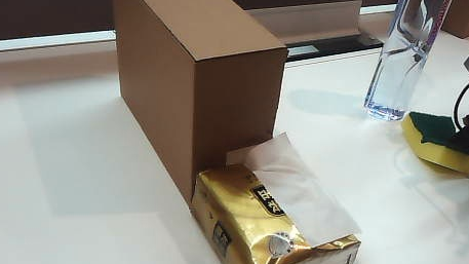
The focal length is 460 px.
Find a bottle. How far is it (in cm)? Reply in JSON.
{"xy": [408, 39], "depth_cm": 61.1}
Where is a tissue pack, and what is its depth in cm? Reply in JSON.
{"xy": [274, 233], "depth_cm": 38.6}
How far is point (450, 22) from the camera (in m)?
1.001
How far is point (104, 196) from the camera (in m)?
0.476
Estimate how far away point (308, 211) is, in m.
0.419
